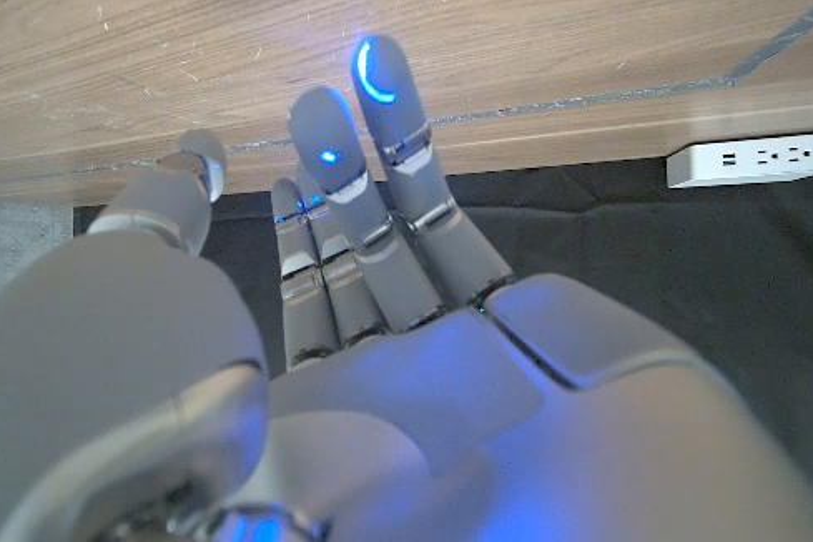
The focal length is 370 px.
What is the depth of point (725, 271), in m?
0.524
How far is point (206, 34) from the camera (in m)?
0.248
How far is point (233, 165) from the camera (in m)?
0.564
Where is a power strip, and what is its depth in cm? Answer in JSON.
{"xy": [782, 158], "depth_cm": 46.3}
